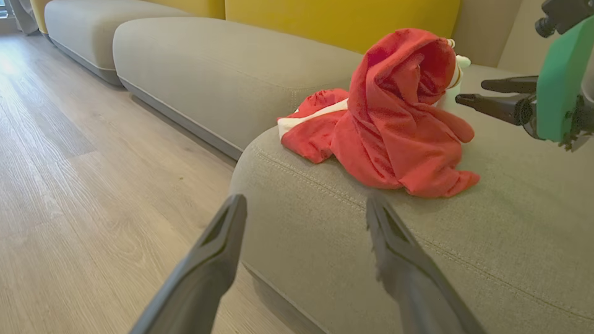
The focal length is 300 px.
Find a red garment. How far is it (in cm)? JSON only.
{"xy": [391, 137], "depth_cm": 34.1}
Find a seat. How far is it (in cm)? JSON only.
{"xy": [83, 19], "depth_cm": 150.0}
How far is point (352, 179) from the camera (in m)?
0.398
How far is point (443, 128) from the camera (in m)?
0.363
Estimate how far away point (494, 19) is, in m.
1.137
